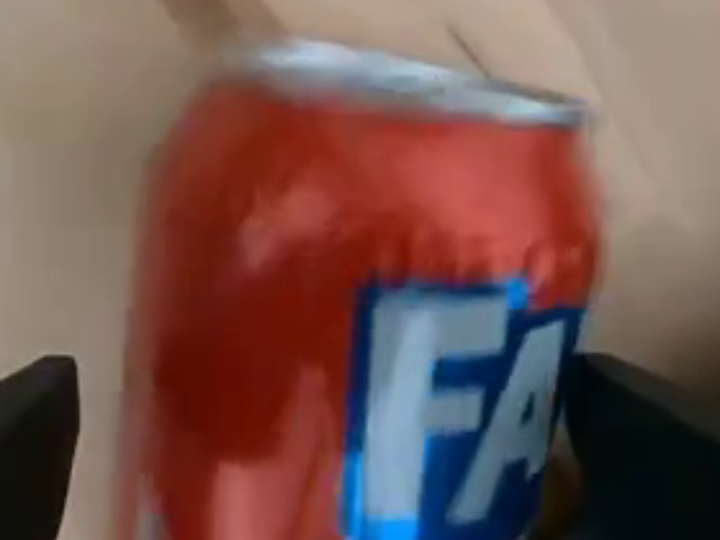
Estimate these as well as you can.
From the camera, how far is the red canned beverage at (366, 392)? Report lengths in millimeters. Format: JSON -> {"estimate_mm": 104}
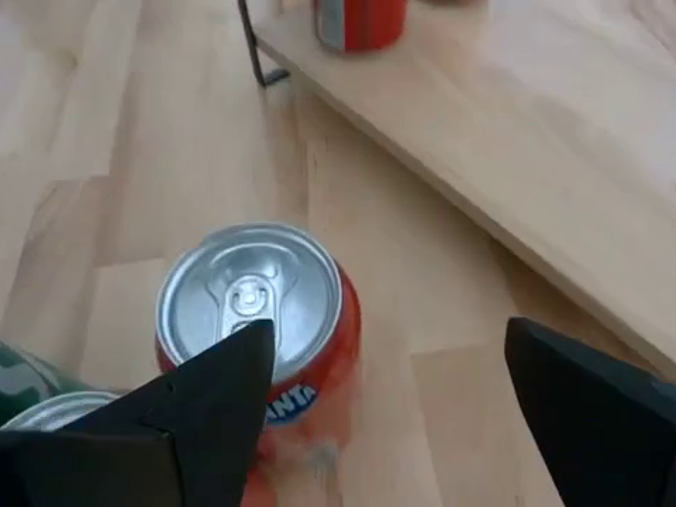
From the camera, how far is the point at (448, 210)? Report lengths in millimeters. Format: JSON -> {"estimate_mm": 299}
